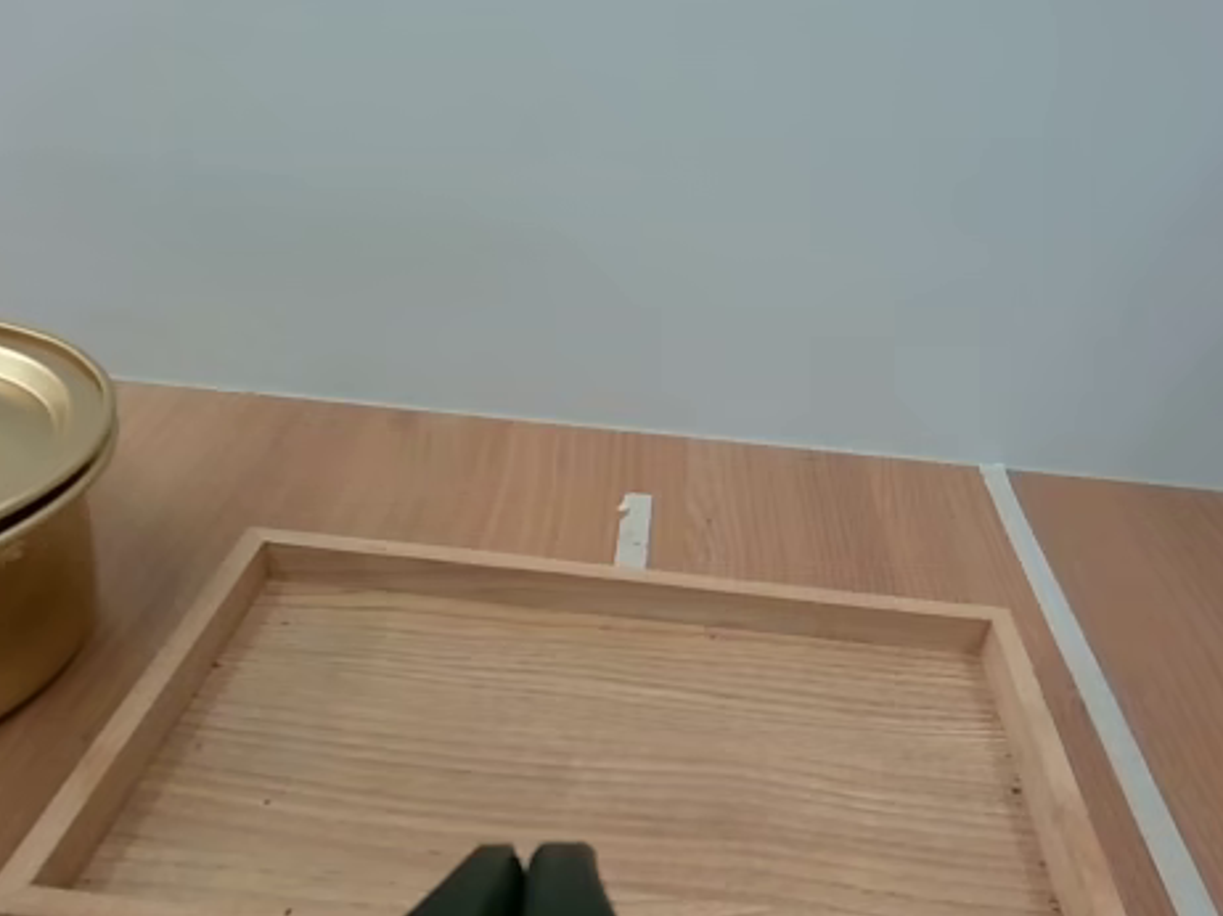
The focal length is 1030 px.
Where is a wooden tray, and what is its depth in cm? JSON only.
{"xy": [819, 790], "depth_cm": 29.2}
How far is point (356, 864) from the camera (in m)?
0.257
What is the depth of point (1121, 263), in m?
0.424
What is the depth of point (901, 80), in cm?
38.7
